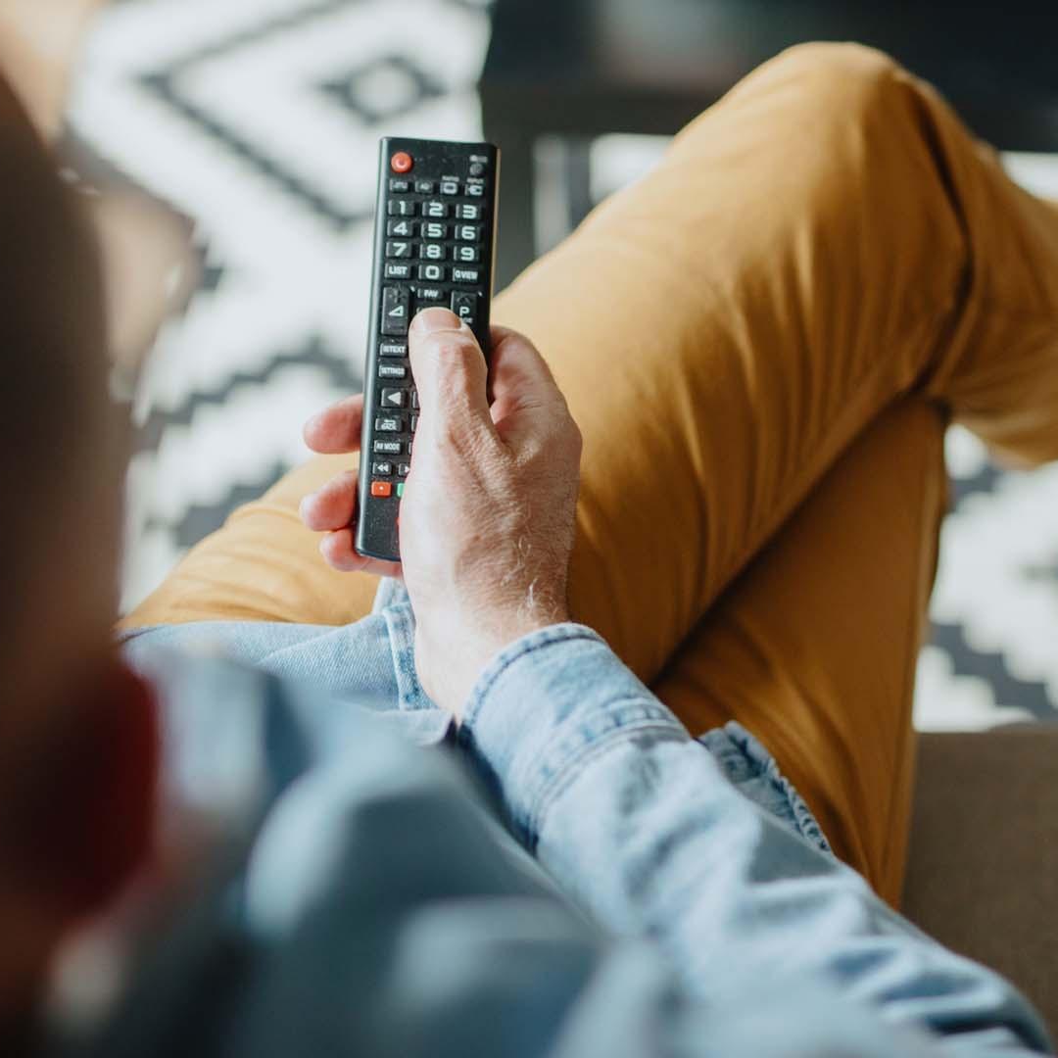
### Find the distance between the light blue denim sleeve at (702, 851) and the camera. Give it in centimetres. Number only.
73.4

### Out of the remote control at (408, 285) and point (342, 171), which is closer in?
remote control at (408, 285)

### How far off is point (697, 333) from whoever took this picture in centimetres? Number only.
94.2

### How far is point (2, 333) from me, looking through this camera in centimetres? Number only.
56.7

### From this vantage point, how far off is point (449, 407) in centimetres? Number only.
82.7

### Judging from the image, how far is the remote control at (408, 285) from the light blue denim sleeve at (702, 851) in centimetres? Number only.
28.3

